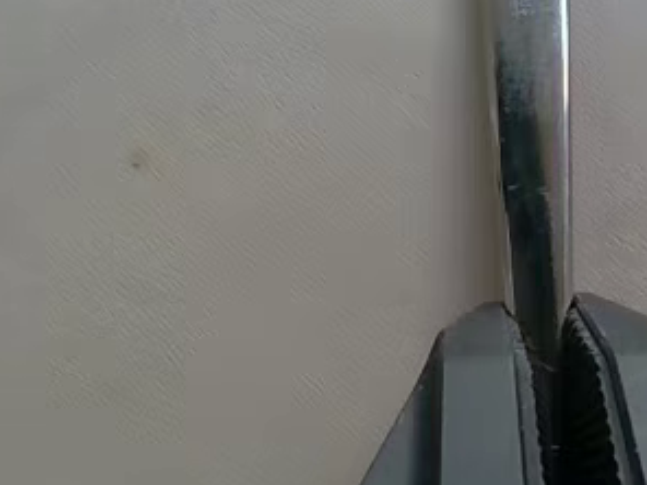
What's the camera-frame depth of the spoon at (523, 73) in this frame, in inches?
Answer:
4.2 inches, roughly.
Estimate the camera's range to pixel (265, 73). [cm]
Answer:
It's roughly 12.1 centimeters from the lens.
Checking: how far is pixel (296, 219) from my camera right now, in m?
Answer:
0.113 meters from the camera.
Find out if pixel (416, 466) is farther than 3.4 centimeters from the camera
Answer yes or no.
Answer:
Yes
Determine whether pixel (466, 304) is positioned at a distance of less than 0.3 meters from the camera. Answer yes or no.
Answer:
Yes
